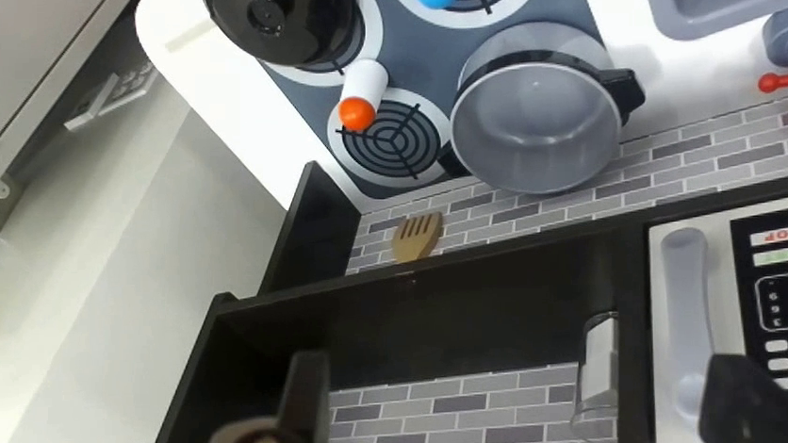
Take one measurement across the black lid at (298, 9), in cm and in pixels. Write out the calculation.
Actual size ≈ 11.3 cm
Endpoints: (208, 9), (355, 9)
Apparent size = 355 - 208 = 147 px
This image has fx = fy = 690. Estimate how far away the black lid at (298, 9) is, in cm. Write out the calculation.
Distance = focal length * actual size / apparent size = 690 * 11.3 / 147 = 53.0 cm
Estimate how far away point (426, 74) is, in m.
0.568
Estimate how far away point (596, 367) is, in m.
0.404
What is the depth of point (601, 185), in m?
0.567
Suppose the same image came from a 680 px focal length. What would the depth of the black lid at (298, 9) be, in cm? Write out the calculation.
Distance = focal length * actual size / apparent size = 680 * 11.3 / 147 = 52.3 cm
